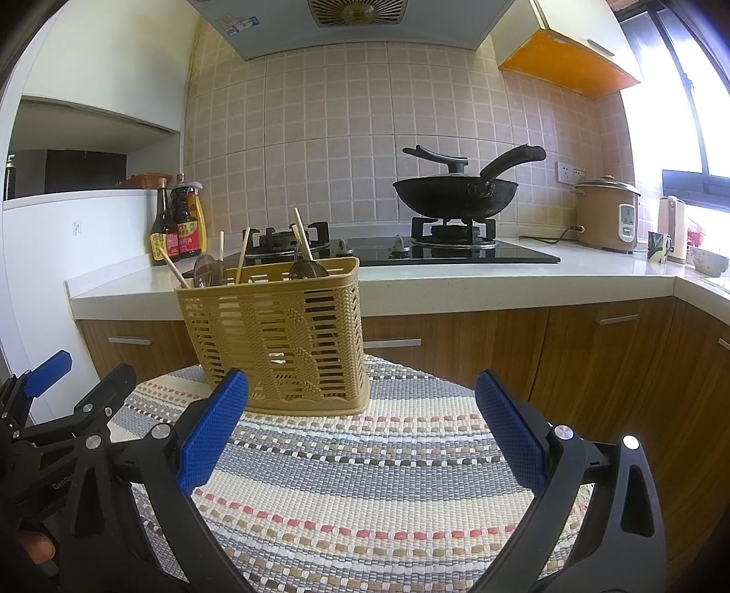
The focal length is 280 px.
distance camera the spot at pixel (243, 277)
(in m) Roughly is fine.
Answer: 0.30 m.
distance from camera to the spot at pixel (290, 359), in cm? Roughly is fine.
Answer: 25 cm.
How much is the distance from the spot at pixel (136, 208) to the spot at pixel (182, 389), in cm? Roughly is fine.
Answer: 68 cm.
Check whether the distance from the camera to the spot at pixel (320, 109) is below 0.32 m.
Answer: No.
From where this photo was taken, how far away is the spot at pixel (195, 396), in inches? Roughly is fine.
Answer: 12 in.
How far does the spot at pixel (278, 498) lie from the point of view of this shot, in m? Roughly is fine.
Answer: 0.17 m.
